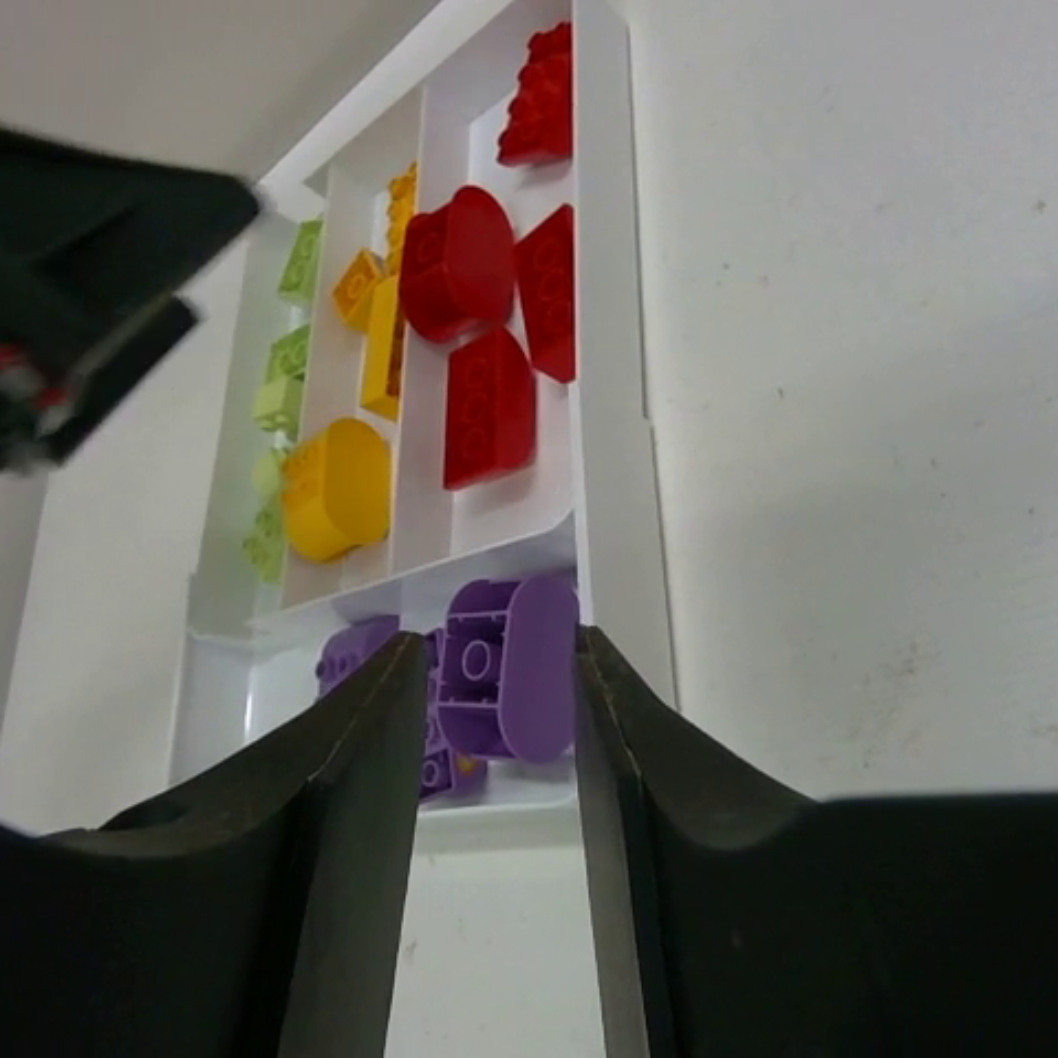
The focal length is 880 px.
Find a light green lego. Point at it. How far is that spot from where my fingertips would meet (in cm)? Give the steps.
Where the fingertips would meet: at (498, 648), depth ≈ 14.9 cm
Light green lego: at (296, 285), depth ≈ 49.2 cm
Forward = object depth − fingertip depth = 49.2 − 14.9 = 34.3 cm
Right of the fingertips ≈ -12.6 cm
Down from the fingertips ≈ -16.1 cm
Straight-line distance = √(forward² + right² + down²) = √(34.3² + (-12.6)² + (-16.1)²) = 39.9 cm
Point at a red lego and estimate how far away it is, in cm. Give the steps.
Pixel: (488, 373)
Edges: (448, 406), (534, 410)
Apparent size = √((534 − 448)² + (410 − 406)²) = 86 px
True size ≈ 3.6 cm
Depth = focal length × true size ÷ apparent size = 880 × 3.6 ÷ 86 = 36.8 cm
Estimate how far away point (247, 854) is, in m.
0.061
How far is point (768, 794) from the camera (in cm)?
7.9
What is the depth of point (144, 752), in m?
0.533
